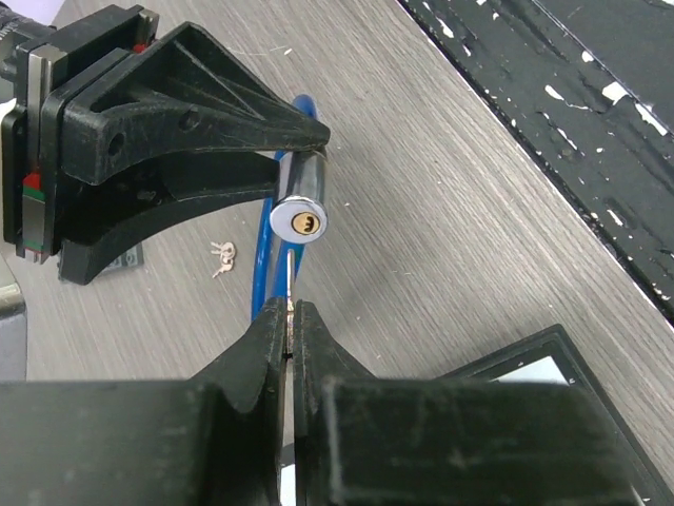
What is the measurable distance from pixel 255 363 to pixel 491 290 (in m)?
0.272

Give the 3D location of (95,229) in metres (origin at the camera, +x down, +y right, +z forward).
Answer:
(-0.008, -0.085, 0.153)

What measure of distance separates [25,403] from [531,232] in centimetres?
32.9

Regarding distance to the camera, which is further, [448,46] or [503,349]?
[448,46]

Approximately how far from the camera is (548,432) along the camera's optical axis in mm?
33

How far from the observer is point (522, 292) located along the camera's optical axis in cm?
32.3

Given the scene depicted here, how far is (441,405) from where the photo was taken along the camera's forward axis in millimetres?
34

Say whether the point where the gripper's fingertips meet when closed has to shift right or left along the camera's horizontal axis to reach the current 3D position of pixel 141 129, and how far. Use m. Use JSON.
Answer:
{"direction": "left", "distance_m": 0.044}

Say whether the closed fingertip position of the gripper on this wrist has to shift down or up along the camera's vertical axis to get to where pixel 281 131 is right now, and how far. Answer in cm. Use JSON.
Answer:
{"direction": "up", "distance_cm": 7.0}

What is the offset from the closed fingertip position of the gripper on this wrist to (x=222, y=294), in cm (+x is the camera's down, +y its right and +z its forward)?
(2.3, -9.8, 30.0)

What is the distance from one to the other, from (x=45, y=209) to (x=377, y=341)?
279 millimetres

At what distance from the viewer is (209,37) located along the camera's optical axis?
192 millimetres

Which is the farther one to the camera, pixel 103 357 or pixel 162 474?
pixel 103 357

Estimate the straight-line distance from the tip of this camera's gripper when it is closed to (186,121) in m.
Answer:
0.075

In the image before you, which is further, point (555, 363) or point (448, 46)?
point (448, 46)

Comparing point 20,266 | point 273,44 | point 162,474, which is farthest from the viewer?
point 20,266

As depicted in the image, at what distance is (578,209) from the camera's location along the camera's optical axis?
312 mm

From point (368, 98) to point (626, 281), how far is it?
0.228m

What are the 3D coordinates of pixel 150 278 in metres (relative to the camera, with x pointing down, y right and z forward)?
(0.029, -0.213, 0.500)

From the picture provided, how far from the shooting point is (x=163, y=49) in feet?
0.543

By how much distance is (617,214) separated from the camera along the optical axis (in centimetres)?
29.9

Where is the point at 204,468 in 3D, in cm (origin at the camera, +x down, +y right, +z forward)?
(1.6, -1.0, 3.4)

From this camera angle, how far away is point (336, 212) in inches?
15.39

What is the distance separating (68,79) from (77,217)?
47mm

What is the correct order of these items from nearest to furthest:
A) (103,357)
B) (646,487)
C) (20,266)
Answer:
(646,487) → (103,357) → (20,266)

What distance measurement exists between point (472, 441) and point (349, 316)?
352 mm

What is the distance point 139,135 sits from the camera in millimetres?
137
